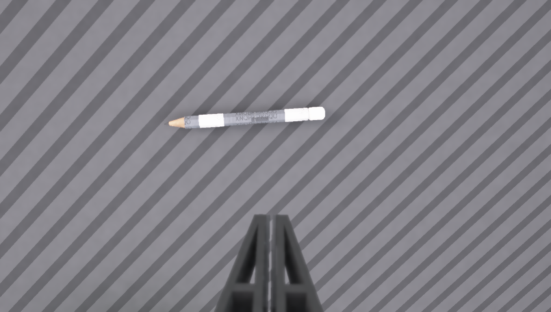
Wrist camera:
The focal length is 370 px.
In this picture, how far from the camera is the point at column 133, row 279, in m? The depth is 0.261 m.
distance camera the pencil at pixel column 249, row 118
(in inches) Its depth is about 9.2 in.
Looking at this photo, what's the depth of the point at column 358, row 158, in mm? Roughly 256 mm from the viewpoint.
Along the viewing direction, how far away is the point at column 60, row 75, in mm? I'd say 223 mm.
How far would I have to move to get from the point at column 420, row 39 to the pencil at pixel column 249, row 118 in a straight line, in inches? About 4.8 in.
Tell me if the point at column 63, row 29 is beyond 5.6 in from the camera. yes
